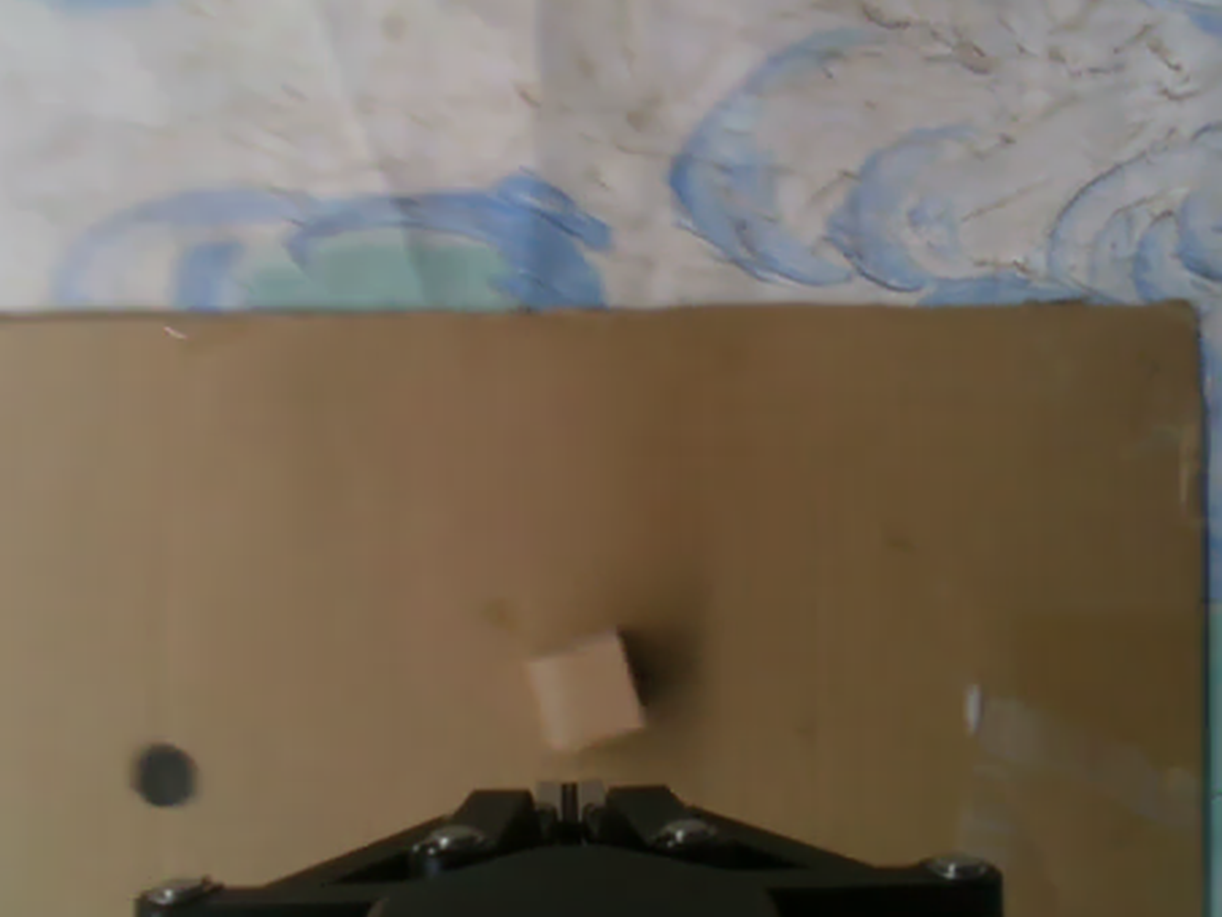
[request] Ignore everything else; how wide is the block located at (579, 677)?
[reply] About 3.0 cm
